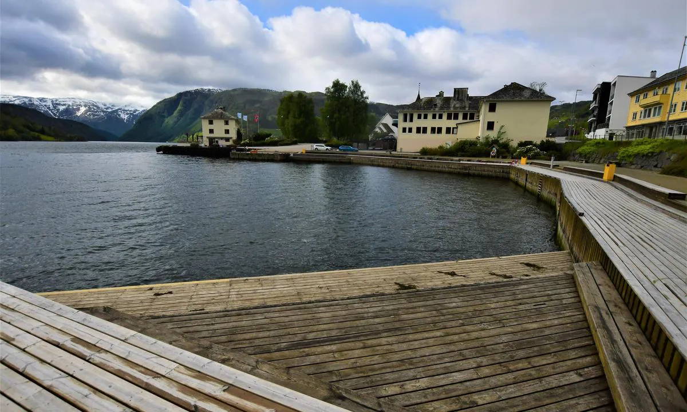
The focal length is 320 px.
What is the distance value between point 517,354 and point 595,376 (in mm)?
825

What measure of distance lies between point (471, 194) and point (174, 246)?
22866 mm

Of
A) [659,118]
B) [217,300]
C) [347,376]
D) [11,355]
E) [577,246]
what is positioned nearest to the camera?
[11,355]

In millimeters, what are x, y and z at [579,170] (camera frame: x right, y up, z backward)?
(19150, 2862, -26062)

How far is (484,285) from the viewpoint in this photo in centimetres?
645

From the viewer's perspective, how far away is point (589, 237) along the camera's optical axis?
8.59 meters

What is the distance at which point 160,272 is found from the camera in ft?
36.8

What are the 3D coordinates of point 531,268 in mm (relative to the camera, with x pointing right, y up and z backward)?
(4844, -1600, -8258)

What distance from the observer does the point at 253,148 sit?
7294cm

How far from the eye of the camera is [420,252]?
13008mm

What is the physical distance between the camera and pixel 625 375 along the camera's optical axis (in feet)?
11.9

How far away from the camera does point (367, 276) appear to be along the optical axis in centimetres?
779

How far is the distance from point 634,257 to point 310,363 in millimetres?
6939

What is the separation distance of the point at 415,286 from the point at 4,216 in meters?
24.2

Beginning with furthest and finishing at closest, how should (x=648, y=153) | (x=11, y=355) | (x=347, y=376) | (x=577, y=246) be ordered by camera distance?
(x=648, y=153) > (x=577, y=246) > (x=347, y=376) > (x=11, y=355)

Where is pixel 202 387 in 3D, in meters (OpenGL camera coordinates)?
(-1.12, -1.44, -2.55)

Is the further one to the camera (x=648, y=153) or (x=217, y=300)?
(x=648, y=153)

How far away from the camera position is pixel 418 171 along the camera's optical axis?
44.3 metres

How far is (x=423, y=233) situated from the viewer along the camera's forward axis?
15.7 m

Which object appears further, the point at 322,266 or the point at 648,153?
the point at 648,153

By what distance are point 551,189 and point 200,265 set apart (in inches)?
898

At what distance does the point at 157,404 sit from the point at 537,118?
197 ft

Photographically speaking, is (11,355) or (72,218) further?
(72,218)
